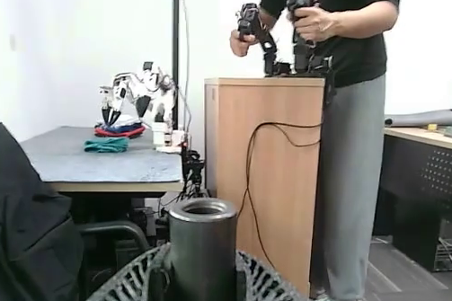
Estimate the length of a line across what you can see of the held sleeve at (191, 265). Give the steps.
Physical size: about 2.2 cm
Endpoints: (162, 265), (236, 266)
Apparent size = sqrt((236 - 162)^2 + (266 - 265)^2) = 74 px
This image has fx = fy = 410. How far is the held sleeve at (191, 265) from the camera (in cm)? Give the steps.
Distance from the camera = focal length * physical size / apparent size = 410 * 2.2 / 74 = 12.2 cm
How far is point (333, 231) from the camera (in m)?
1.40
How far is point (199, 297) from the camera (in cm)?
12.1
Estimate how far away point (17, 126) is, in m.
1.22
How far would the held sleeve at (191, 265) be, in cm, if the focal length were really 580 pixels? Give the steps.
Distance from the camera = focal length * physical size / apparent size = 580 * 2.2 / 74 = 17.2 cm
